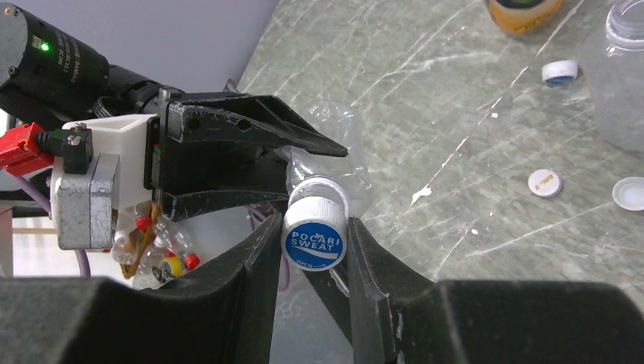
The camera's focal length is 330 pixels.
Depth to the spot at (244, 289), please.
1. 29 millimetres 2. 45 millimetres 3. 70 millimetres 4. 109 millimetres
3.
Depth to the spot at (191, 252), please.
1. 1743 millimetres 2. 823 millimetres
2.
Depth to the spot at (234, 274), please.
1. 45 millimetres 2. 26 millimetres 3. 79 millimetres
3.
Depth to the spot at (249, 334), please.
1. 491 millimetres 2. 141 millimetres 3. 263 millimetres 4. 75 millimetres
4.
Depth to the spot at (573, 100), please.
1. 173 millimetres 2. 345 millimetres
2.
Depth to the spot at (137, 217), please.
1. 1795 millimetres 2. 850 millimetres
2.
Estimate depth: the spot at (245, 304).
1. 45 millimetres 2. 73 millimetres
2.
